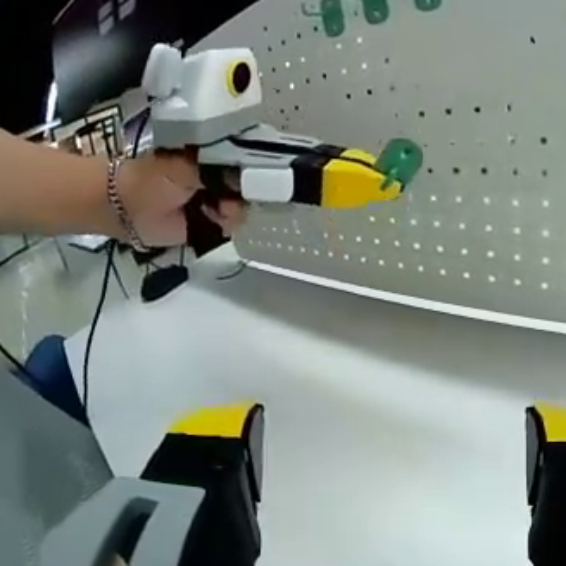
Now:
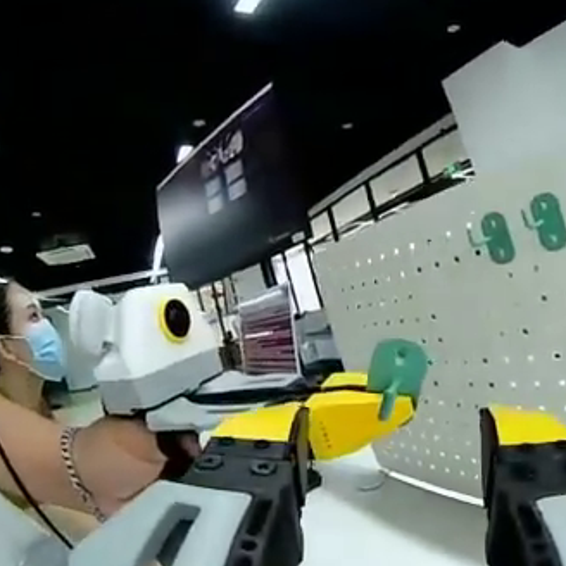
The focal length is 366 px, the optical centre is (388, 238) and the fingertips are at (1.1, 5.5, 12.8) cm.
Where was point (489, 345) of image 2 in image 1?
[324, 111]
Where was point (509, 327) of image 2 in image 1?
[341, 92]
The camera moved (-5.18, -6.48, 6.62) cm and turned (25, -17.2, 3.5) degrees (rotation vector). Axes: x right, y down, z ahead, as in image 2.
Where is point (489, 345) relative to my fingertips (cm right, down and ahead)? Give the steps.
Match in image 1: (324, 111)
Lens distortion: too large to triangulate
Depth ≈ 32.5 cm
Right of the camera ≈ 9.5 cm
Down from the camera ≈ 10.2 cm
From the fingertips = (right, down, depth) − fingertips = (9.5, 10.2, 32.5) − (1.1, 5.5, 12.8) = (8.4, 4.7, 19.7) cm
If I closed now, would that point be between the fingertips? no
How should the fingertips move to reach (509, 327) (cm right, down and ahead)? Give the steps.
Match in image 1: (341, 92)
Lens distortion: too large to triangulate
Depth ≈ 30.6 cm
Right of the camera ≈ 10.8 cm
Down from the camera ≈ 7.9 cm
From the fingertips = (right, down, depth) − fingertips = (10.8, 7.9, 30.6) − (1.1, 5.5, 12.8) = (9.7, 2.4, 17.8) cm
If I closed now, would that point be between the fingertips? no
